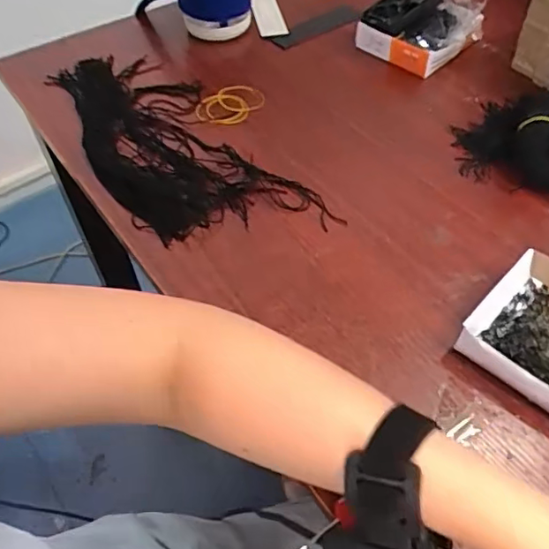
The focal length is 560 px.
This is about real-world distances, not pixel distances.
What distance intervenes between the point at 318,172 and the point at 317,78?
194 millimetres

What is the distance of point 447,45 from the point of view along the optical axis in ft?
1.992

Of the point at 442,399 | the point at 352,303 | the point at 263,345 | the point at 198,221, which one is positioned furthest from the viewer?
the point at 198,221

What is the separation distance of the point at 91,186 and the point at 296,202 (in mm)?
184

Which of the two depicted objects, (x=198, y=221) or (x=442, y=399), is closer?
(x=442, y=399)

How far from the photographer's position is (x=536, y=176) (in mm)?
502

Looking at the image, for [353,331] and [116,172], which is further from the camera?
[116,172]

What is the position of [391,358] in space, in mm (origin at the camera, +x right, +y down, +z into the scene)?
(82, 59, 396)

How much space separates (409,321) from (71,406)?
245 mm

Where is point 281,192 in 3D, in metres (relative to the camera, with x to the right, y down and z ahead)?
(0.006, -0.072, 0.494)

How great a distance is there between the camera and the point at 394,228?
46.5cm

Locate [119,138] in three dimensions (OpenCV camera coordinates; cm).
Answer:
(-15.0, -13.2, 54.3)

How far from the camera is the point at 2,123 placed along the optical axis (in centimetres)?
133.9

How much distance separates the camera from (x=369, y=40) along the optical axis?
624 millimetres

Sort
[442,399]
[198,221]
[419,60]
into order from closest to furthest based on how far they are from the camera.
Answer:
1. [442,399]
2. [198,221]
3. [419,60]

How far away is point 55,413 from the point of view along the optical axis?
0.902 ft

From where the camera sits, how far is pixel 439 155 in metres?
0.531

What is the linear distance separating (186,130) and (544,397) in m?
0.385

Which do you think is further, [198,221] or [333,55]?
[333,55]

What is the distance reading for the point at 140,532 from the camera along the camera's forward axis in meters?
0.503

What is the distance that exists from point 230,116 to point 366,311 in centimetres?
26.1

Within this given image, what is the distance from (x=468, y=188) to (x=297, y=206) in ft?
0.515

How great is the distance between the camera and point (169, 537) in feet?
1.704
